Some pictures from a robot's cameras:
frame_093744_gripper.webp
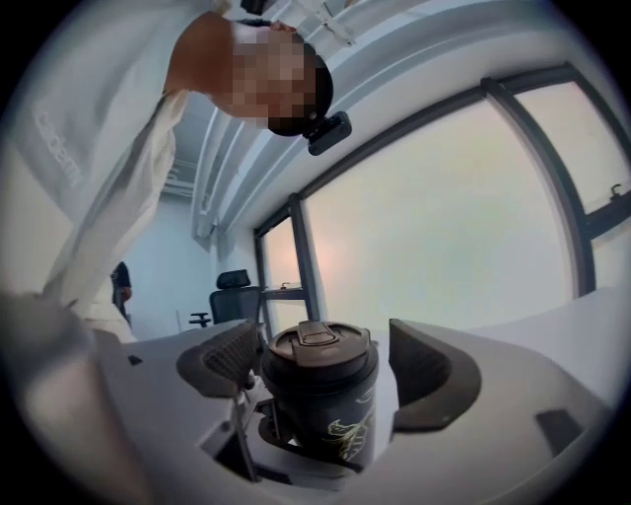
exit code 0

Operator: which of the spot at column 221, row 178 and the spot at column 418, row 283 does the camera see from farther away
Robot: The spot at column 221, row 178
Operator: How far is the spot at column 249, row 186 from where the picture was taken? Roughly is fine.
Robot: 1.4 m
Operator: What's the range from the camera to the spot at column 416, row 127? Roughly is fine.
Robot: 0.7 m
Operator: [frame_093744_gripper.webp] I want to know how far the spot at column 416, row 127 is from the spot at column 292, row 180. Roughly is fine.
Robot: 1.0 m
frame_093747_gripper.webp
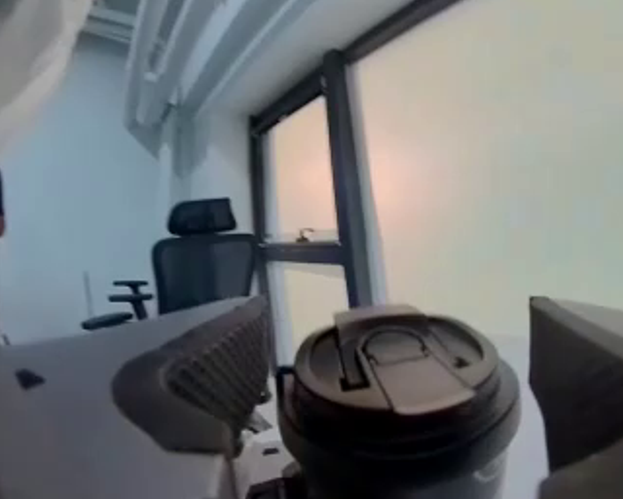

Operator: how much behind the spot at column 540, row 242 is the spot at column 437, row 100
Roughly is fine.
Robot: 0.2 m
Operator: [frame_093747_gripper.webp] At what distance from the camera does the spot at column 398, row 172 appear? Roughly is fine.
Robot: 1.0 m
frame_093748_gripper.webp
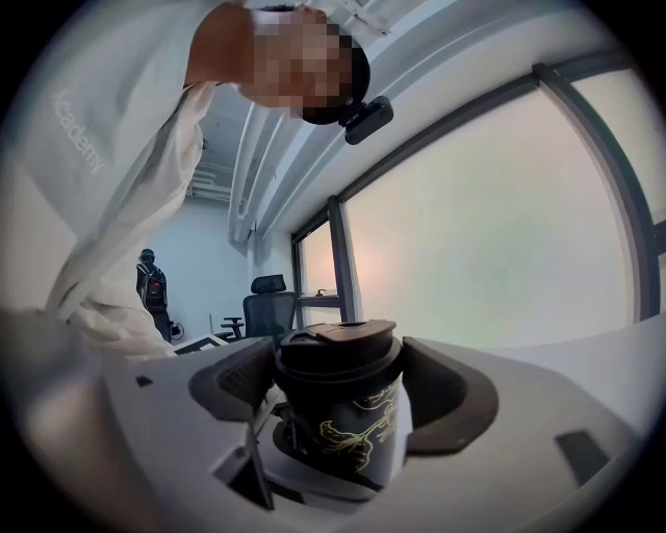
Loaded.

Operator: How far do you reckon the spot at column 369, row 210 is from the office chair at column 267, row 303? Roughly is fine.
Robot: 1.2 m
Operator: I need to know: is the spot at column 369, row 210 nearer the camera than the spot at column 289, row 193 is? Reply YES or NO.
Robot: YES
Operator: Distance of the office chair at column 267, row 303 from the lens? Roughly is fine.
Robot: 1.3 m
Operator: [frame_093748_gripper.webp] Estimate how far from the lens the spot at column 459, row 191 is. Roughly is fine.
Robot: 0.6 m
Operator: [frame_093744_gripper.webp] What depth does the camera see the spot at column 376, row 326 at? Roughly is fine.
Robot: 0.8 m
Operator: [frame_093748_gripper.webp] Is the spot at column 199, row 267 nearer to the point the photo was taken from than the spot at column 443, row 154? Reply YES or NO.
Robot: NO
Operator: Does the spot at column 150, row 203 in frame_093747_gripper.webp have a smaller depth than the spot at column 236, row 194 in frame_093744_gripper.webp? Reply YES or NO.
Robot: NO
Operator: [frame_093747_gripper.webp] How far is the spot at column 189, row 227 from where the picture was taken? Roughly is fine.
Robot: 1.4 m
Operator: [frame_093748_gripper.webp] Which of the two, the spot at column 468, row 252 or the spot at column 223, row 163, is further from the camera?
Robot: The spot at column 223, row 163
